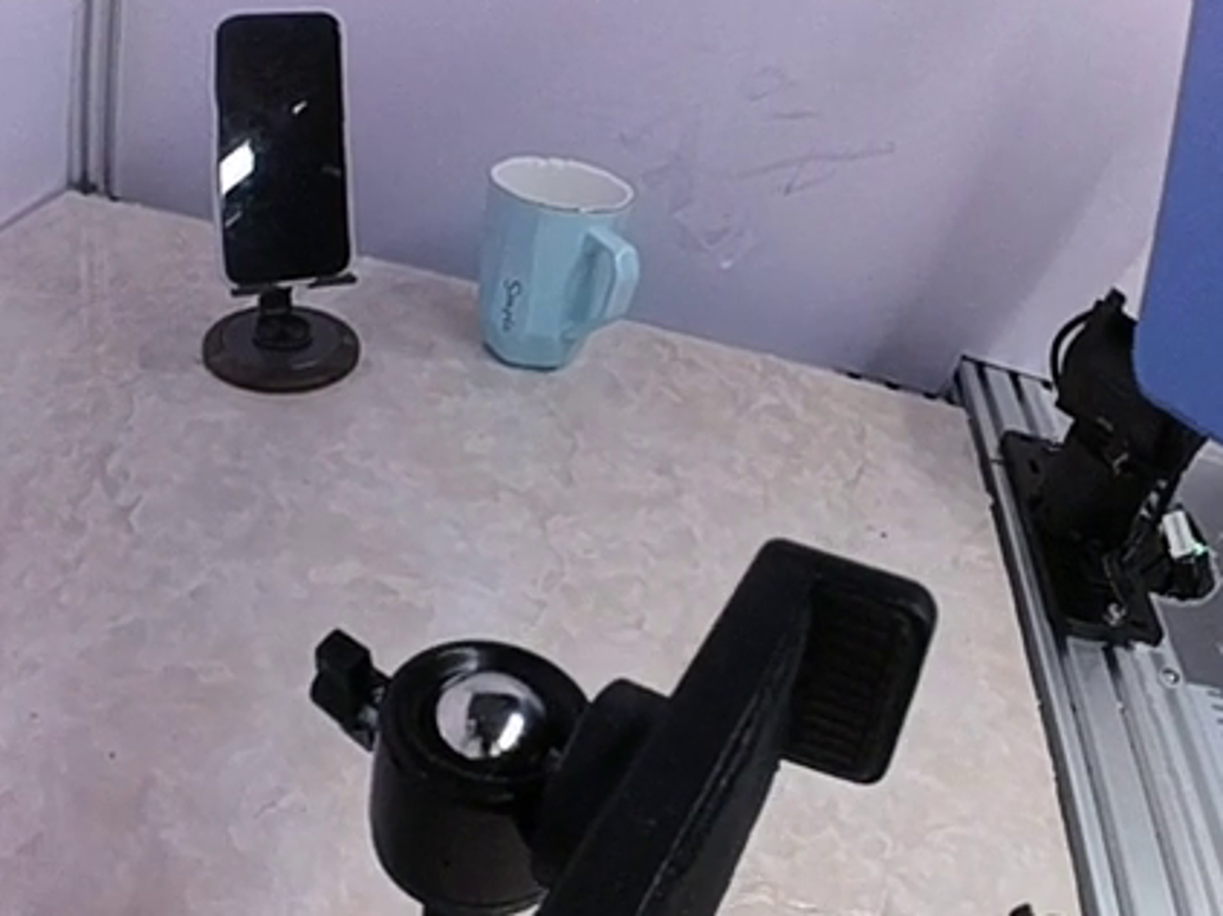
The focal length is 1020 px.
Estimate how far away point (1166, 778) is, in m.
0.446
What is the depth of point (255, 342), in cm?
53.8
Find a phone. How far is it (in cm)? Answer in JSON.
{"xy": [281, 117], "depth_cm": 47.3}
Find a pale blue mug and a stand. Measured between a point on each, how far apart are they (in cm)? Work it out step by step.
Pale blue mug: pixel (556, 261), depth ≈ 55.4 cm
Stand: pixel (281, 348), depth ≈ 54.0 cm
Difference in the image plane ≈ 16.5 cm
Depth difference = 55.4 − 54.0 = 1.4 cm
Straight-line distance = √(difference in the image plane² + depth difference²) = √(16.5² + 1.4²) = 16.6 cm
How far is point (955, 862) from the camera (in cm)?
38.0
